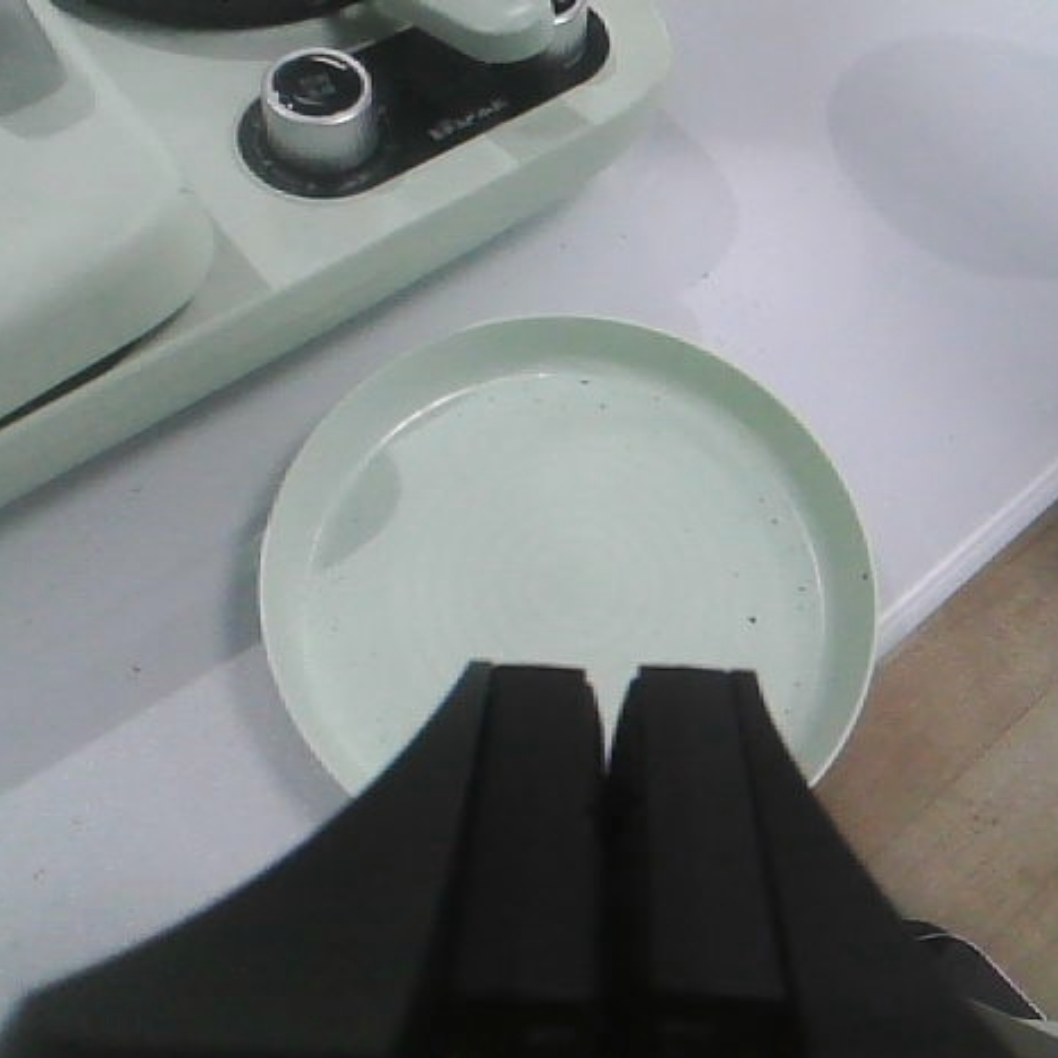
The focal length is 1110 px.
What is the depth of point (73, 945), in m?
0.289
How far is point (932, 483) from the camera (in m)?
0.394
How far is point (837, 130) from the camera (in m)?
0.468
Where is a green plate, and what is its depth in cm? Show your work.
Position in the image: (574, 492)
Endpoints: (262, 560), (864, 542)
Apparent size = sqrt((864 - 262)^2 + (560 - 542)^2) = 602 px
True size ≈ 18.5 cm
Depth = focal length * true size / apparent size = 1110 * 18.5 / 602 = 34.1 cm
